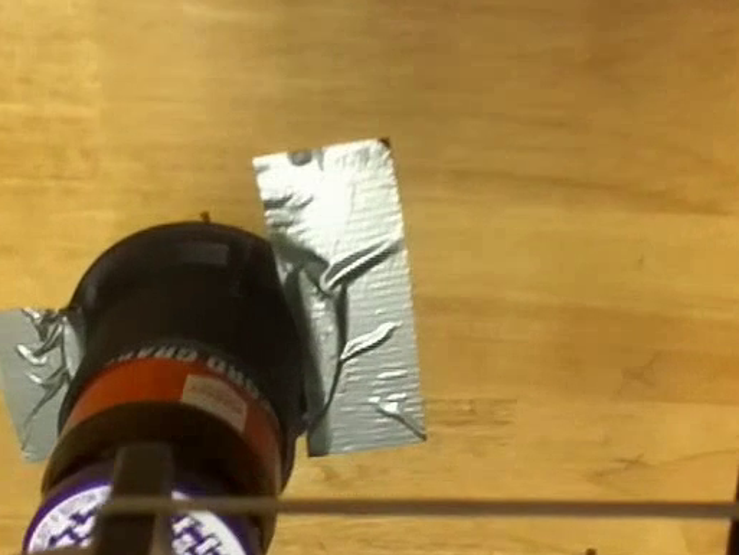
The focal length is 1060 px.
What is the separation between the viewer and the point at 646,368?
41.5 cm

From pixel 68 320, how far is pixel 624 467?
229 mm

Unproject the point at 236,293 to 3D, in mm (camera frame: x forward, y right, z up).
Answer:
(362, -46, -6)

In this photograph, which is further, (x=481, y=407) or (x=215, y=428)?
(x=481, y=407)

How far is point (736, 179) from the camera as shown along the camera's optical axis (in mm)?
380

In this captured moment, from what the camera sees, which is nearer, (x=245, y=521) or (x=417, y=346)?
(x=245, y=521)

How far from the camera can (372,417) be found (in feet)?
1.379

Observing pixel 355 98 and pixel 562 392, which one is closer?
pixel 355 98

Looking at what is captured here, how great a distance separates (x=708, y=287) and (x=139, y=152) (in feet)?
0.693

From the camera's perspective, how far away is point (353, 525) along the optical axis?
0.447m

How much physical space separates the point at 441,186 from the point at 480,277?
1.53 inches

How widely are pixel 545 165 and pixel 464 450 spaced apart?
12.3cm

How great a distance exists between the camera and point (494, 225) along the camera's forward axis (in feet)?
1.276

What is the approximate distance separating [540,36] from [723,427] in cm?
17.2

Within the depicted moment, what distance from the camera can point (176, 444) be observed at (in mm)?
287

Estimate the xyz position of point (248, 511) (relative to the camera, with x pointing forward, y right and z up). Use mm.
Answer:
(288, -34, -65)

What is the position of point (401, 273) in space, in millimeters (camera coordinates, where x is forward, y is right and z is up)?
(395, 11, 1)

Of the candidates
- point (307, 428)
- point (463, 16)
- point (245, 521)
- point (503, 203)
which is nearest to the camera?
point (245, 521)

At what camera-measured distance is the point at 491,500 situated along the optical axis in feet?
1.428

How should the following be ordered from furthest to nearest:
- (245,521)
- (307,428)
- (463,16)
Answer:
(307,428) > (463,16) > (245,521)

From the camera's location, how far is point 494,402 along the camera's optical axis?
0.422 m

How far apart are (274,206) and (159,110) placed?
0.053 meters

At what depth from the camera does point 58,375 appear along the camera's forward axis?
0.414 m
